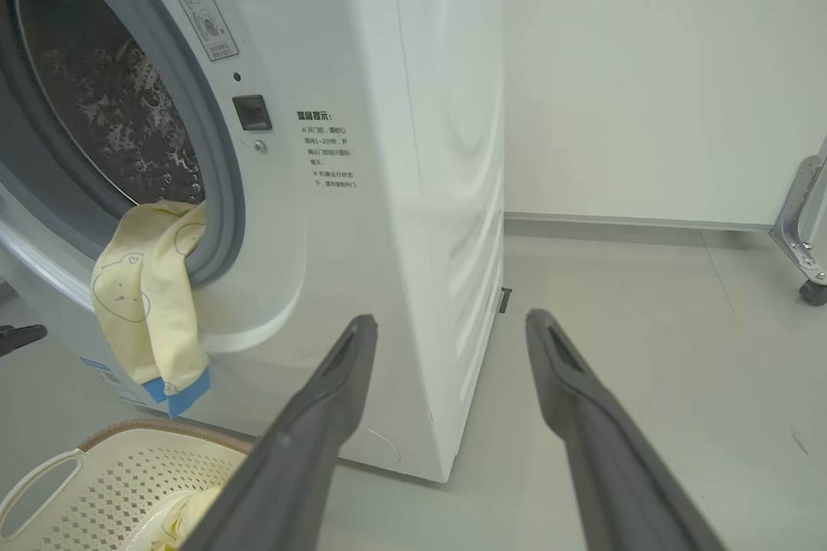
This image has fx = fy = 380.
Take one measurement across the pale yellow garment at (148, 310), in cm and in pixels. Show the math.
Real span ≈ 20.0 cm
Edges: (147, 204), (150, 380)
Span in pixels = √((150 − 147)² + (380 − 204)²) = 176 px
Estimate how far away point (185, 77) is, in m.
0.24
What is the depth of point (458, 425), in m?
0.50
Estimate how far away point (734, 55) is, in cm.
63.9
